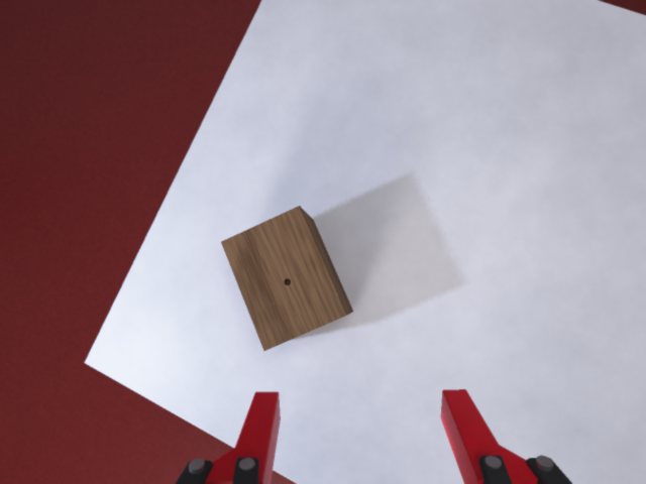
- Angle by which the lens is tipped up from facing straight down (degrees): 10
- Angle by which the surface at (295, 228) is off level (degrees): 0
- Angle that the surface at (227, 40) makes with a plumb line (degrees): 90
